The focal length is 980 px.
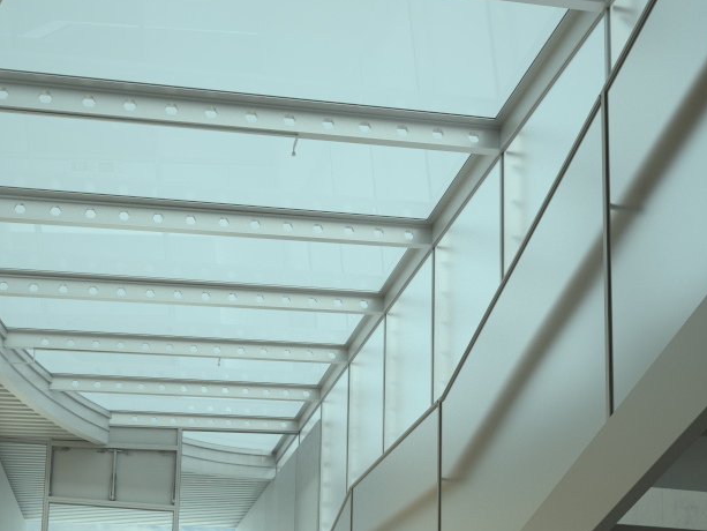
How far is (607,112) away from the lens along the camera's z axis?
3117 mm

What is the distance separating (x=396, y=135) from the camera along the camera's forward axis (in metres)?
8.49

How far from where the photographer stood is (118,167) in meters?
9.01

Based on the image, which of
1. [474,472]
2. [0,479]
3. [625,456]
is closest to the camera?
[625,456]

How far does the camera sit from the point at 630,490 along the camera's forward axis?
2.50 m

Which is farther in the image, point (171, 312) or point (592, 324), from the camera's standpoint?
point (171, 312)

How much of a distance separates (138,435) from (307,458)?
2743 mm

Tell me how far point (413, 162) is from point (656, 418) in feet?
22.5

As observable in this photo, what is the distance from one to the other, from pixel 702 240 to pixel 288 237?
7505 mm

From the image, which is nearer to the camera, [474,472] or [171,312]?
[474,472]

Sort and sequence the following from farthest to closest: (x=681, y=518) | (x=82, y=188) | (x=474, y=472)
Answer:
(x=82, y=188) > (x=681, y=518) > (x=474, y=472)

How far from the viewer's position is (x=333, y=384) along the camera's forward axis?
549 inches

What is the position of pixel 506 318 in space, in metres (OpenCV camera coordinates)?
(0.54, 0.18, 3.60)

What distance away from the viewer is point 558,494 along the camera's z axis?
2.89m

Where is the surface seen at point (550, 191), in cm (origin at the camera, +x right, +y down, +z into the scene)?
(63, -22, 340)

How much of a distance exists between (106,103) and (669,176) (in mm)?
5964

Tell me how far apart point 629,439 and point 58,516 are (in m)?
13.6

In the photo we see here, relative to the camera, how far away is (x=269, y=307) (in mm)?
11358

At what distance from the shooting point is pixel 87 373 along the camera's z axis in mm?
13840

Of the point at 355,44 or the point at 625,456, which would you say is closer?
the point at 625,456

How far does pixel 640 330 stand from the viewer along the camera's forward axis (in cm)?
266

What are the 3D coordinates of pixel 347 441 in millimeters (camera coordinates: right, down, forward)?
(-68, 2181, 12697)

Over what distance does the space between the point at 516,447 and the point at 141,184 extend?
655cm
